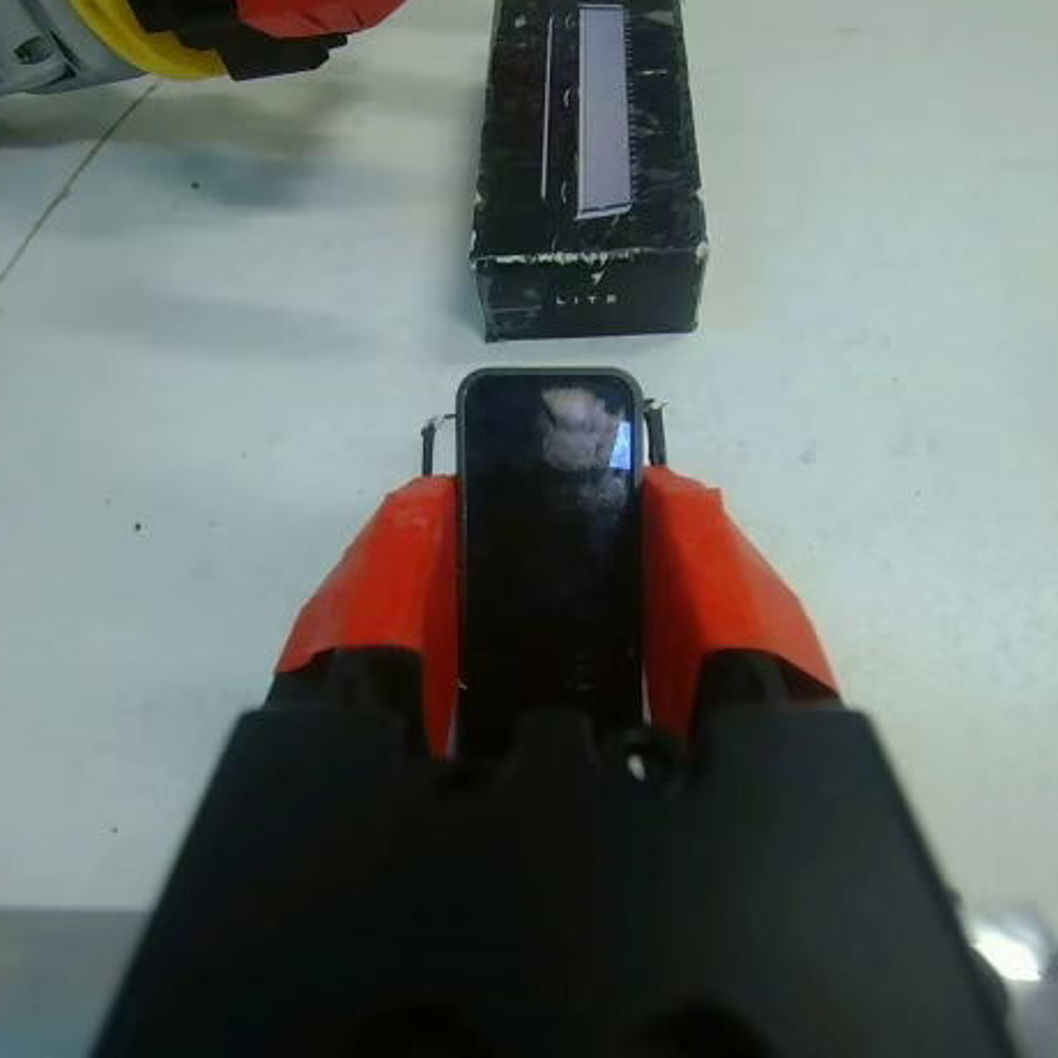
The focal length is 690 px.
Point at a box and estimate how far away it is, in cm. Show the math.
Location: (592, 219)
Edge pixels: (478, 165), (694, 154)
Apparent size = sqrt((694 - 478)^2 + (165 - 154)^2) = 216 px
Physical size ≈ 5.2 cm
Depth = focal length * physical size / apparent size = 690 * 5.2 / 216 = 16.6 cm
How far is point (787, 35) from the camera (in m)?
0.212
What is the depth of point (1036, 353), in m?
0.157
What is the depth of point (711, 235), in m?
0.182
